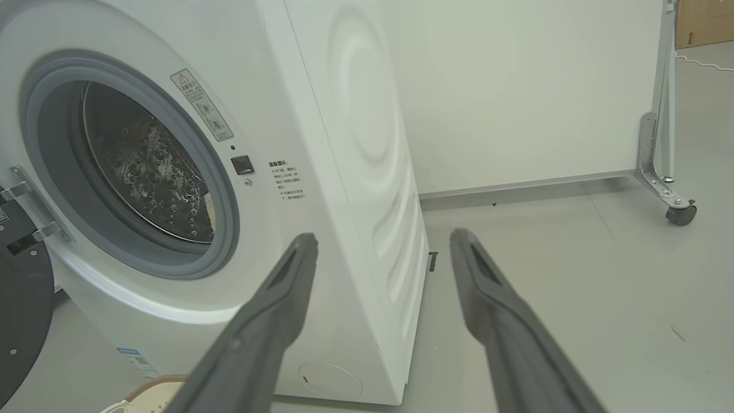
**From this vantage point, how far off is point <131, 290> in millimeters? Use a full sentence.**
The camera's distance to point <131, 290> comes out to 620 millimetres.

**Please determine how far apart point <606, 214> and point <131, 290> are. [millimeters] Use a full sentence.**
The distance of point <606, 214> from point <131, 290> is about 1182 millimetres.

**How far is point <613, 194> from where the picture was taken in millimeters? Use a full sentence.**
Point <613, 194> appears at a camera distance of 1024 millimetres.

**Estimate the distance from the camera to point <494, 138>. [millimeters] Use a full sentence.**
From the lens, point <494, 138> is about 997 millimetres away.

